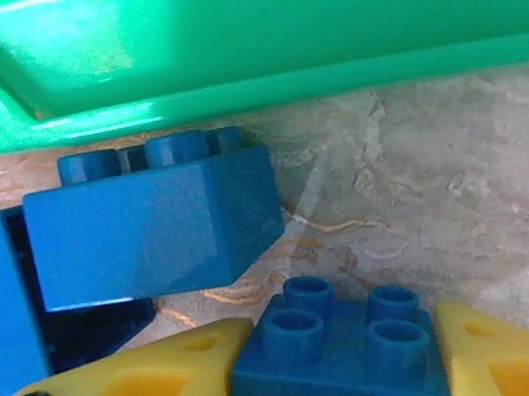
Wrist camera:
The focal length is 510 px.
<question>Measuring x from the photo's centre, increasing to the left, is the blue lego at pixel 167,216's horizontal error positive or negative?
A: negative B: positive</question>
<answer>B: positive</answer>
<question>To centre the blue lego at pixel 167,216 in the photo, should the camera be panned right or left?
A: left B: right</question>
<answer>A: left</answer>
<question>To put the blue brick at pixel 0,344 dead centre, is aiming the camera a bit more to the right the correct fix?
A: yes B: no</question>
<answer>B: no</answer>
